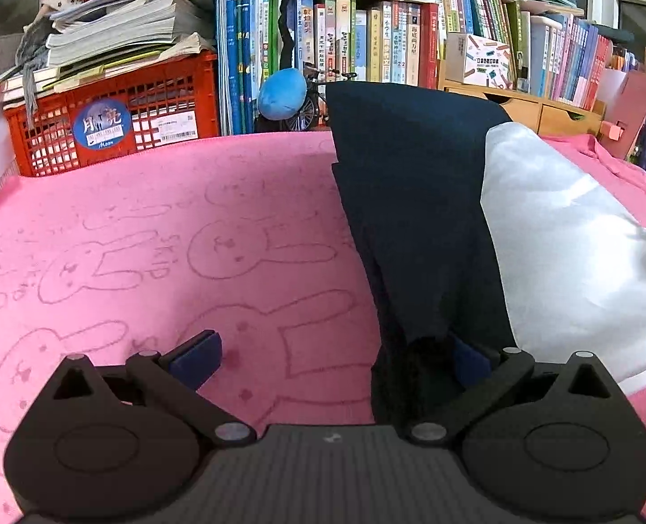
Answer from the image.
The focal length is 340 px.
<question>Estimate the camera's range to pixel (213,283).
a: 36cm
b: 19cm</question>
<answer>b</answer>
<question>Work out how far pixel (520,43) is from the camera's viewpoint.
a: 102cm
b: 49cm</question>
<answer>b</answer>
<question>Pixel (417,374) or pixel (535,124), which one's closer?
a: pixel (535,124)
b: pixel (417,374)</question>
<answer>b</answer>
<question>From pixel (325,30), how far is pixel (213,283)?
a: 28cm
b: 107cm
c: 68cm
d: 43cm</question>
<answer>d</answer>
